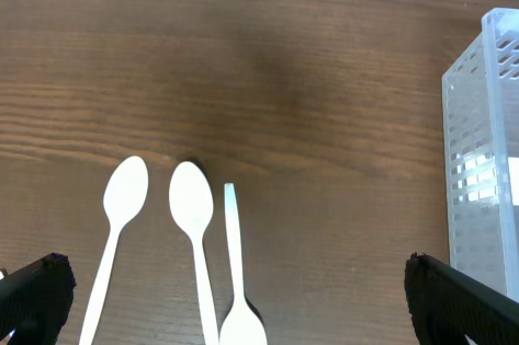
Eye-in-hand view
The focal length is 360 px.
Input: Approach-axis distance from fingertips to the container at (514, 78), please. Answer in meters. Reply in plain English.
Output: The gripper's remaining advance to be level with the container at (514, 78) is 0.267 m.
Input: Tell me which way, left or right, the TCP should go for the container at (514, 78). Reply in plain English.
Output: In the photo, the container at (514, 78) is found to the right of the gripper.
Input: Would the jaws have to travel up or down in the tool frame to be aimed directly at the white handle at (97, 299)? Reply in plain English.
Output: For pointing at the white handle at (97, 299), the required vertical shift in the gripper frame is down.
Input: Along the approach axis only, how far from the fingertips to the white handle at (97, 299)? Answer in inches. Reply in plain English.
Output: The approach depth from the fingertips to the white handle at (97, 299) is about 5.6 in.
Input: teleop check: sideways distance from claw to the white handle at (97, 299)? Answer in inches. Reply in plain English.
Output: The TCP must translate sideways to align with the white handle at (97, 299), by 4.6 in to the left.
